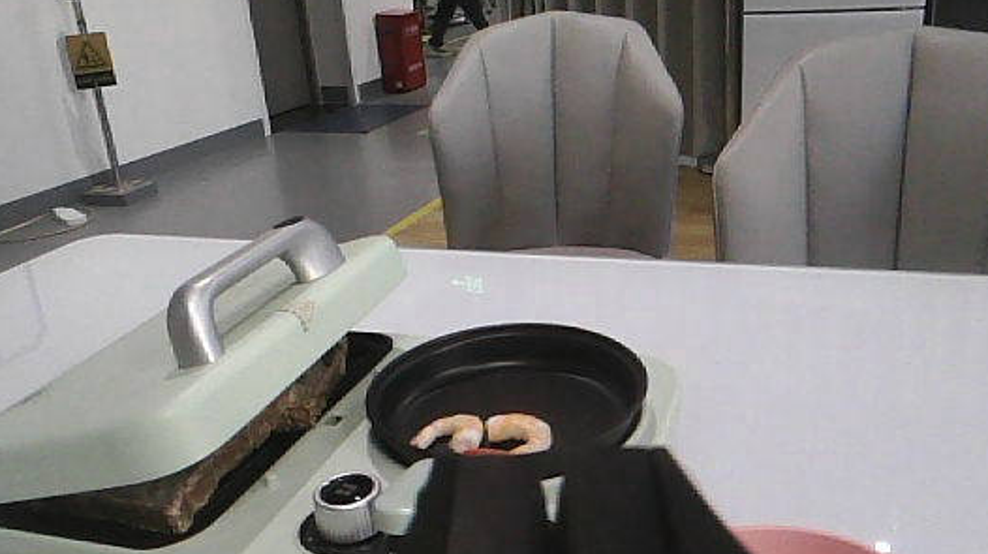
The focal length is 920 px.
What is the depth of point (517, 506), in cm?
9.7
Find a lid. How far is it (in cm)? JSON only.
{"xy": [132, 415], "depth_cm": 42.9}
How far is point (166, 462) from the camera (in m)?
0.426
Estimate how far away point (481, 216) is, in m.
1.839
